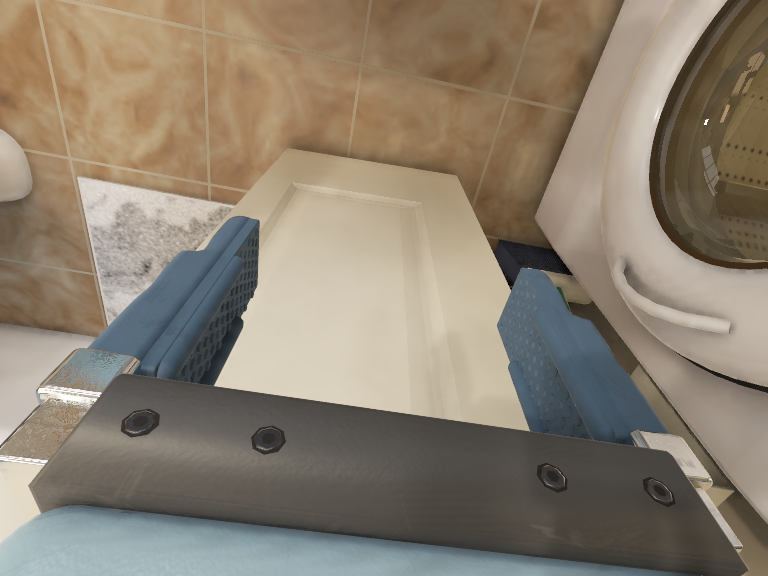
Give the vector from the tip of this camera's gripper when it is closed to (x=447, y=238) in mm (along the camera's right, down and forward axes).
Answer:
(99, -74, 489)

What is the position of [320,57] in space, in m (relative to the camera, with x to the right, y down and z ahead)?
(-0.133, -0.483, 0.854)

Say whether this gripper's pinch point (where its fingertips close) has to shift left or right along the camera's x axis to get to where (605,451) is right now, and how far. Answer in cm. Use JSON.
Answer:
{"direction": "right", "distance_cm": 3.6}

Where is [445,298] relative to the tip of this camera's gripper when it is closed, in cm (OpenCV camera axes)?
(7.3, 1.7, 33.6)

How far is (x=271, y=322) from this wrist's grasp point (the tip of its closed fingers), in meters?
0.276

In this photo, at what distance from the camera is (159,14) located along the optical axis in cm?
81.7

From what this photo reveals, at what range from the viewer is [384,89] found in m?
0.884

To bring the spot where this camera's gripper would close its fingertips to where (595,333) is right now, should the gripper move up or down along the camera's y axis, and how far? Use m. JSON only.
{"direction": "down", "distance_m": 0.018}

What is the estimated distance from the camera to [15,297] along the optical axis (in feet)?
3.888

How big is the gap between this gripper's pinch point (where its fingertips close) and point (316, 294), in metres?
0.313

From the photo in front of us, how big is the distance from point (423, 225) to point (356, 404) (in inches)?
16.07

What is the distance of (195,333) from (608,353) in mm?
106

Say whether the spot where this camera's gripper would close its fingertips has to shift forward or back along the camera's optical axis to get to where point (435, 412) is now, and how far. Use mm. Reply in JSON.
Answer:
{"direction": "forward", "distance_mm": 192}

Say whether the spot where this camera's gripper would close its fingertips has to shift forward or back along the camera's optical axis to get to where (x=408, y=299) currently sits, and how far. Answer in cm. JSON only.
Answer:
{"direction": "forward", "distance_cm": 32.6}

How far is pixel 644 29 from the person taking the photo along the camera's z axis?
68.3cm

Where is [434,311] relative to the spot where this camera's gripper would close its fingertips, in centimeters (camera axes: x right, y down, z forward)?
(5.7, 3.2, 31.7)

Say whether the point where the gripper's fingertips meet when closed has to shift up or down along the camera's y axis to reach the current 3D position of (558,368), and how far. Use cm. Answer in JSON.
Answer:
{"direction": "down", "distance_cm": 2.6}

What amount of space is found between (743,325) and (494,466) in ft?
1.476

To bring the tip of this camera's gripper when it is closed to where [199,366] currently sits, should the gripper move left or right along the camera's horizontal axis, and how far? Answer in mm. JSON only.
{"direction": "left", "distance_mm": 48}

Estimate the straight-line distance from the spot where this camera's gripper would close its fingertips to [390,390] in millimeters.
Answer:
218
